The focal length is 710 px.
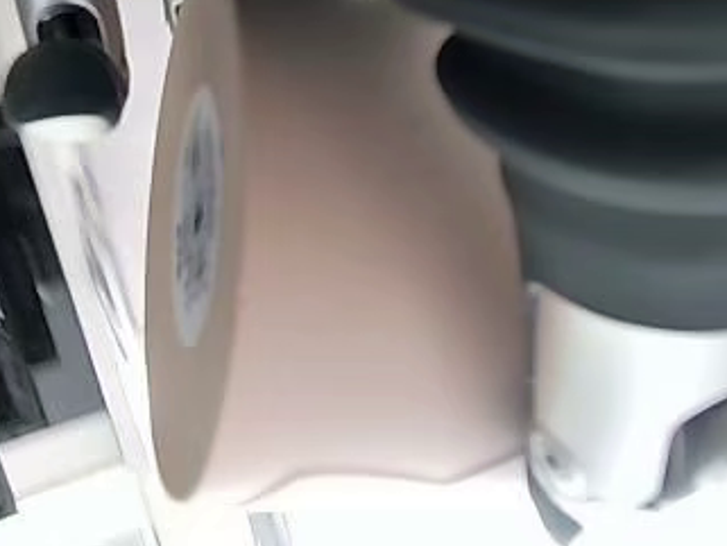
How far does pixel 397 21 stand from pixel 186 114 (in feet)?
0.131

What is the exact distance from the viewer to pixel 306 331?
0.091 m

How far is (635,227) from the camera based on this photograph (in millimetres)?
68

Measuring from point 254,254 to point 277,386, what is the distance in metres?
0.017

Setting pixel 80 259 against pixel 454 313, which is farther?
pixel 80 259

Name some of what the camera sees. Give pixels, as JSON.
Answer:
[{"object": "cup", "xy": [320, 282]}]

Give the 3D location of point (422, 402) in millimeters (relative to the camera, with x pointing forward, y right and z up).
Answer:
(94, 7, -16)

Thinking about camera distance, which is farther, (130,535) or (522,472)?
(130,535)

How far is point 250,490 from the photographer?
9.8cm

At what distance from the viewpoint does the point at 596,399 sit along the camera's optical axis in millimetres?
82

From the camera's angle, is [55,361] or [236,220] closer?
[236,220]

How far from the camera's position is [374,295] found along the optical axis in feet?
0.298

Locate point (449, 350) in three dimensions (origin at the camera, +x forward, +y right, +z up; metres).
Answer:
(0.094, 0.011, -0.010)

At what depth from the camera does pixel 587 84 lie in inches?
2.43

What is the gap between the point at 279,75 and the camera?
0.301ft

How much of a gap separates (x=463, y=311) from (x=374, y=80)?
0.033 metres

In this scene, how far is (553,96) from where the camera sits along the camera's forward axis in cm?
6.4
